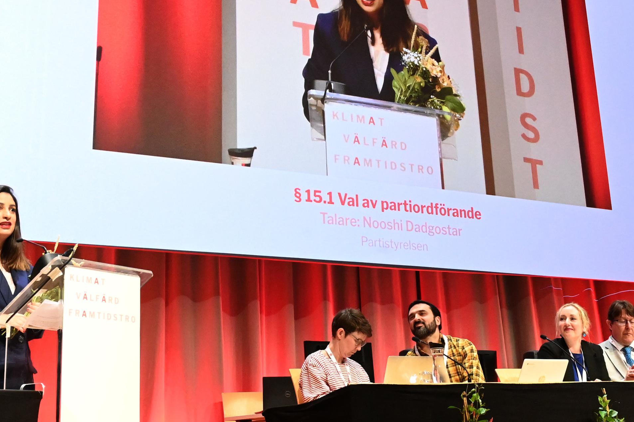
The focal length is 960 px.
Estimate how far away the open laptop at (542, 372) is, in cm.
345.3
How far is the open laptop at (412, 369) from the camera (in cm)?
322.7
